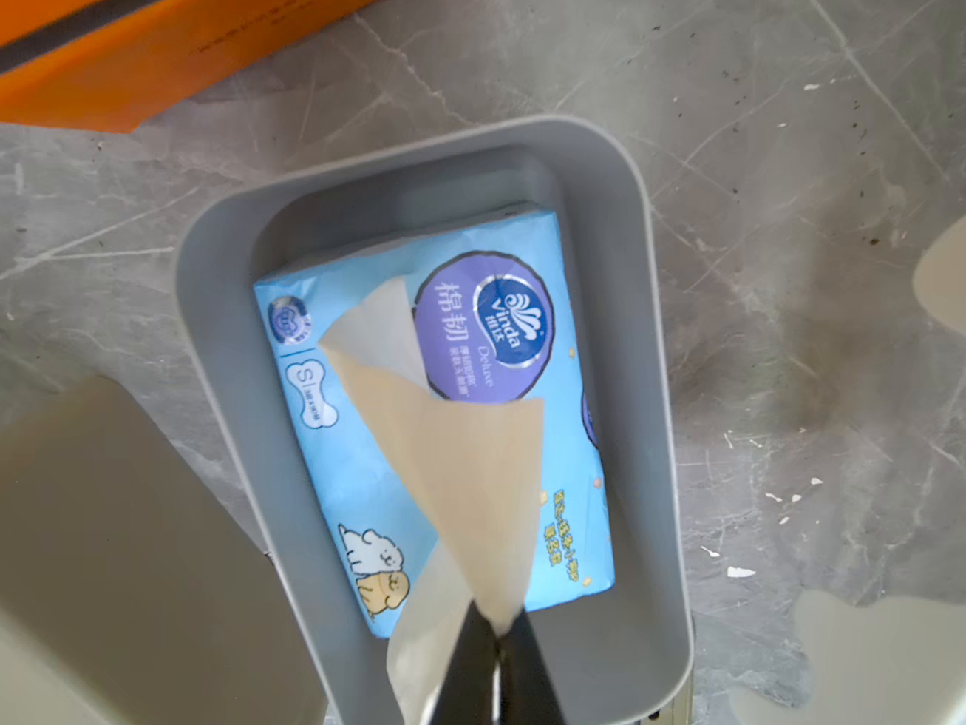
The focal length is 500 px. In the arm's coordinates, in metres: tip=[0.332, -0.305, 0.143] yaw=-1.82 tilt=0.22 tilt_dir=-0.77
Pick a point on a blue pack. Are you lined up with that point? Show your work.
Blue pack: pixel (487, 286)
Where the gripper would land: (455, 377)
Gap right in the image ≈ 0.007 m
Gap up in the image ≈ 0.049 m
Image right, in the arm's axes = (cos(yaw), sin(yaw)) = (cos(-1.82), sin(-1.82)) = (-0.247, -0.969)
Image up, in the arm's axes = (-sin(yaw), cos(yaw)) = (0.969, -0.247)
Move = gap right * image right + gap up * image up = 0.007 * (-0.247, -0.969) + 0.049 * (0.969, -0.247) = (0.046, -0.019) m
Goal = tip + move = (0.332, -0.305) + (0.046, -0.019) = (0.378, -0.324) m
Distance to move = sqrt(0.046^2 + (-0.019)^2) = 0.050 m
Lined up (within 0.02 m)? 0.050 >= 0.02, so no
